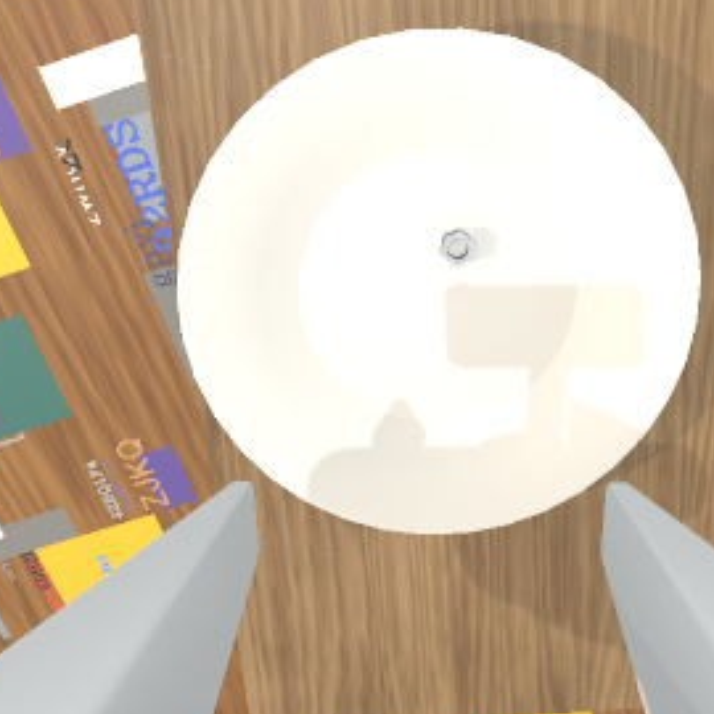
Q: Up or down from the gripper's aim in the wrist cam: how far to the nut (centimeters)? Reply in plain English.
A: 0.9 centimeters up.
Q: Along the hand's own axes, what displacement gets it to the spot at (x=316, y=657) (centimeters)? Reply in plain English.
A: Roughly 5.6 centimeters left, 19.5 centimeters down and 16.5 centimeters forward.
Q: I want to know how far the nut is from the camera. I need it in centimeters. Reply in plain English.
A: Approximately 28.3 centimeters.
